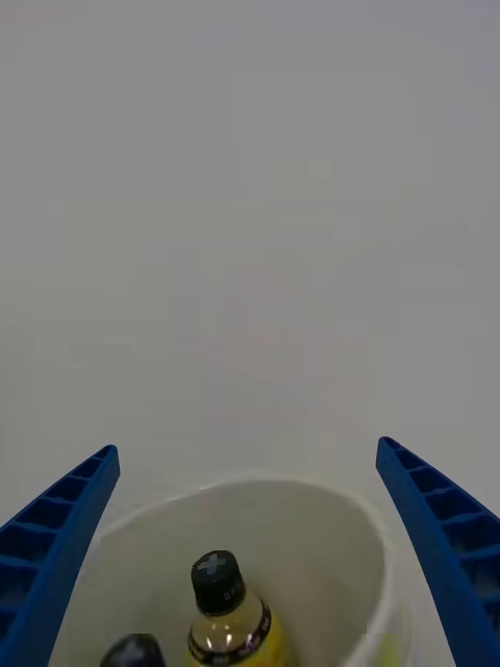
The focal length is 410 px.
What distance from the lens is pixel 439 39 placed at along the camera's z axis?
0.907 ft

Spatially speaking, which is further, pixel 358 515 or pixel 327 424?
pixel 327 424

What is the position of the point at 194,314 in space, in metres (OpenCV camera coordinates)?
(-0.039, -0.014, 0.294)

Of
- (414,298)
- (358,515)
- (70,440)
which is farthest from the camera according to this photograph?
(70,440)

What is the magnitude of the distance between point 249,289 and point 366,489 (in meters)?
0.170

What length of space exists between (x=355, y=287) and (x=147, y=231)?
15.4cm

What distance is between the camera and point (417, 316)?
0.924 feet

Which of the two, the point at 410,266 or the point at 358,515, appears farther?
the point at 410,266

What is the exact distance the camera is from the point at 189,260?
11.58 inches

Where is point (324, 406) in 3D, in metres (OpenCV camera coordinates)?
(0.054, 0.052, 0.293)

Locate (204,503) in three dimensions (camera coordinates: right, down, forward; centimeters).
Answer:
(-3.4, 13.0, 31.3)

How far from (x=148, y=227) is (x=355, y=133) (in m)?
0.161

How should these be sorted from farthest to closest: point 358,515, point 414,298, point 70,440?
point 70,440, point 414,298, point 358,515

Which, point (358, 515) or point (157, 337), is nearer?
point (358, 515)

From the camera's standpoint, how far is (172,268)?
295 mm

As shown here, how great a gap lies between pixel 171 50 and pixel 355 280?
21.3 centimetres

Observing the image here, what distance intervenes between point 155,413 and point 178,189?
0.165m

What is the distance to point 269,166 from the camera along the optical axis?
28.9cm

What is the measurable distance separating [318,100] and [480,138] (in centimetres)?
11.4

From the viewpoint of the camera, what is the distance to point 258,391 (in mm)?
296

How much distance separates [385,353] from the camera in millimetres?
285

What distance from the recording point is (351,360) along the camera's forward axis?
0.287 m

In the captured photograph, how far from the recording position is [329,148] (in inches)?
11.23
